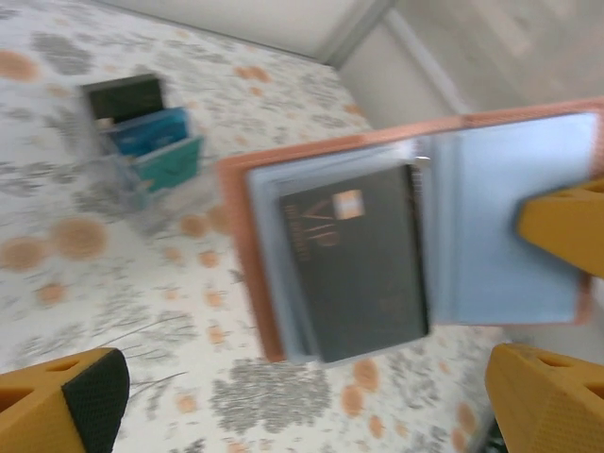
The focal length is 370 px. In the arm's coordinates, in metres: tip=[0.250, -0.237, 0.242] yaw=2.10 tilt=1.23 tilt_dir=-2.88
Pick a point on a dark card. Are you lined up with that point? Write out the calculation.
Dark card: at (363, 260)
Spot straight below the gripper: below the picture
Error right in the picture: about 0.037 m
Error up in the picture: about 0.052 m
Picture right, in the arm's axes = (cos(yaw), sin(yaw)) = (cos(2.10), sin(2.10)) = (-0.505, 0.863)
Picture up, in the arm's axes = (-sin(yaw), cos(yaw)) = (-0.863, -0.505)
Move = error right * picture right + error up * picture up = 0.037 * (-0.505, 0.863) + 0.052 * (-0.863, -0.505) = (-0.064, 0.006) m
Goal = tip + move = (0.250, -0.237) + (-0.064, 0.006) = (0.186, -0.231) m
Distance to move = sqrt((-0.064)^2 + 0.006^2) = 0.064 m
Lined up (within 0.02 m)? 0.064 >= 0.02, so no
